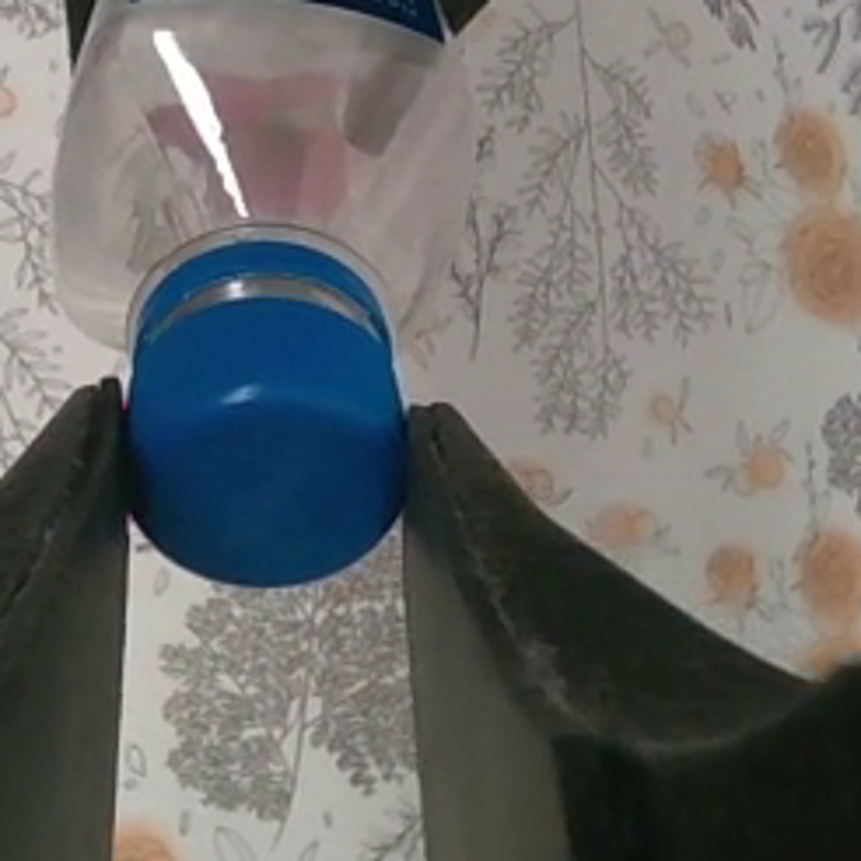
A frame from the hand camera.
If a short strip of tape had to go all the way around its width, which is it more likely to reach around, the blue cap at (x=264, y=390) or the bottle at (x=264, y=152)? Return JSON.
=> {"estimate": "the blue cap"}
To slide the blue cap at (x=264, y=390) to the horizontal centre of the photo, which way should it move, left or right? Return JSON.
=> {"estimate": "right"}
